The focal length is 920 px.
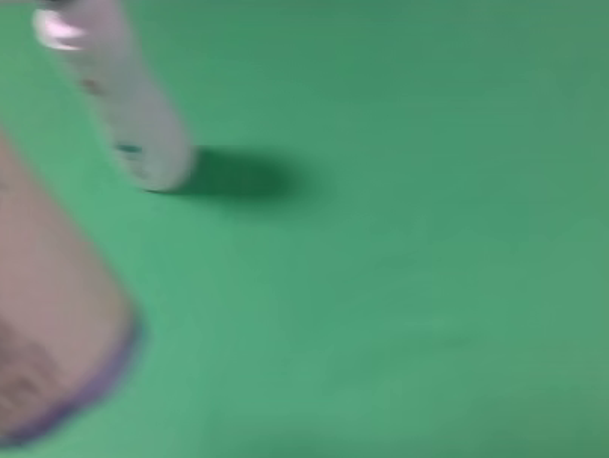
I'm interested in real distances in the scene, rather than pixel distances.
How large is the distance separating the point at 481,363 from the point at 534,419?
3.4 centimetres

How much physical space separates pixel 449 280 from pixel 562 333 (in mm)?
58

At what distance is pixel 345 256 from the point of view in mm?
473

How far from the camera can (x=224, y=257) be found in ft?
1.603

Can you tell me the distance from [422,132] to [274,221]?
97mm

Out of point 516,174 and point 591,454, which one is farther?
point 516,174

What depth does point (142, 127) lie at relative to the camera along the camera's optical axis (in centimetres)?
49.6

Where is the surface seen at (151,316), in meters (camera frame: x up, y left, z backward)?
(-0.045, 0.079, -0.472)

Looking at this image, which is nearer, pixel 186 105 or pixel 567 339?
pixel 567 339

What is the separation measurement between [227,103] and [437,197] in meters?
0.153

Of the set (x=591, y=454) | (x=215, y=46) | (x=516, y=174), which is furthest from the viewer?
(x=215, y=46)

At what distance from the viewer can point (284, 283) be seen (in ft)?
1.543

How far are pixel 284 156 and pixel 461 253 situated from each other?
0.123 metres

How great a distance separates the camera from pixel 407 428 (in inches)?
16.05

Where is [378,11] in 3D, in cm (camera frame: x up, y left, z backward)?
(13.8, -4.7, -58.7)

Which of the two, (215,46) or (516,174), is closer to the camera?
(516,174)

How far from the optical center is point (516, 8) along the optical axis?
562 mm

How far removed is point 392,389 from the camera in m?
0.421

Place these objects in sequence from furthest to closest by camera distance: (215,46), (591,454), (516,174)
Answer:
(215,46), (516,174), (591,454)

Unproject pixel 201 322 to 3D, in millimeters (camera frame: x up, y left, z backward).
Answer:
(-48, 52, -464)

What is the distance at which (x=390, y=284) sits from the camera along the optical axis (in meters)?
0.457

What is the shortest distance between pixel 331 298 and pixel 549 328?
0.335 ft

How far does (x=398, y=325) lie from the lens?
0.442 metres
